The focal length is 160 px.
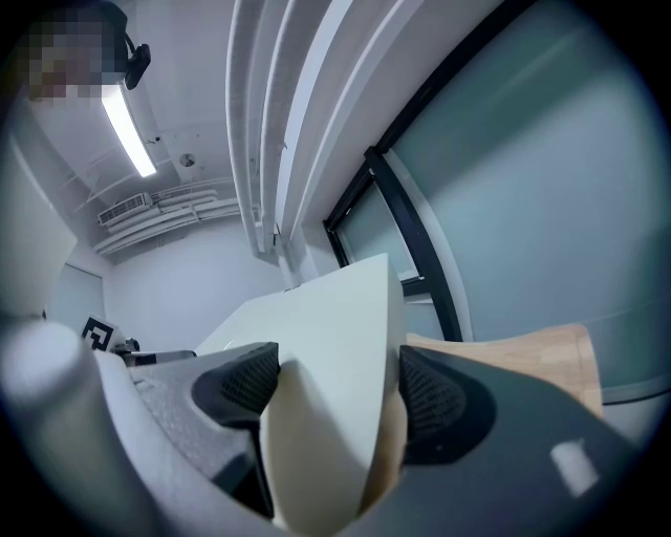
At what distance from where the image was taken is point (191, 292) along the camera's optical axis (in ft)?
6.188

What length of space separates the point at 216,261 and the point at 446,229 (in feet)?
9.314

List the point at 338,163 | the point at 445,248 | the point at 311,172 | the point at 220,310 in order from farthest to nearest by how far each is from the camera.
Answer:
the point at 220,310 > the point at 311,172 > the point at 338,163 > the point at 445,248

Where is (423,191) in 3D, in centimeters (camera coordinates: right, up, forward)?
(49.2, 43.4, 77.8)

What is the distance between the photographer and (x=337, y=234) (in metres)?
1.662

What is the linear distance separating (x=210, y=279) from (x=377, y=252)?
2.413m

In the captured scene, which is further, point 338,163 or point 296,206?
point 296,206

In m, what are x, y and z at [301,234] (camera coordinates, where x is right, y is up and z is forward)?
(-0.374, 0.367, 1.678)

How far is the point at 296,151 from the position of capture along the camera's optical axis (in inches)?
37.52

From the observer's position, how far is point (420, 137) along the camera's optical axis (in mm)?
658

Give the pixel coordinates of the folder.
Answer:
[336, 388]

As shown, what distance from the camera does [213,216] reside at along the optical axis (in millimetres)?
2048

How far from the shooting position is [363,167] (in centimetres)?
101.8

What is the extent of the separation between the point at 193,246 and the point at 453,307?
10.699 feet

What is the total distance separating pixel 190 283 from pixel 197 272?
0.691 ft

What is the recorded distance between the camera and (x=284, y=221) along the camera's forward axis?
1.843m

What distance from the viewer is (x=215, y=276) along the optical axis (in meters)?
2.090

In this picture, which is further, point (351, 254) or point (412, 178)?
point (351, 254)
